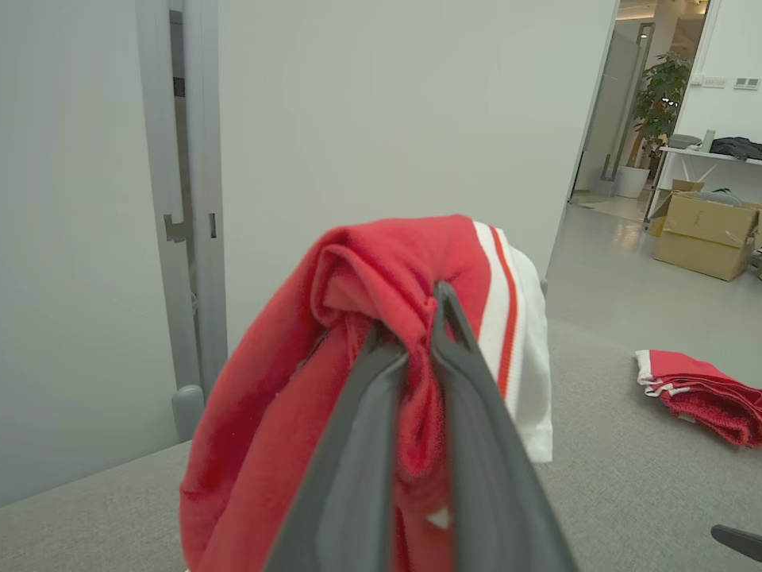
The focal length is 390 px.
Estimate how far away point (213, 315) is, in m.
0.56
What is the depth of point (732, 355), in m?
1.48
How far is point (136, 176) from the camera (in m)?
0.44
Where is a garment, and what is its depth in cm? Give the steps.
Pixel: (706, 398)
Edge pixels: (704, 425), (722, 372)
Apparent size = sqrt((722 - 704)^2 + (425 - 372)^2) = 56 px
Physical size ≈ 6.3 cm
Depth = focal length * physical size / apparent size = 390 * 6.3 / 56 = 43.9 cm
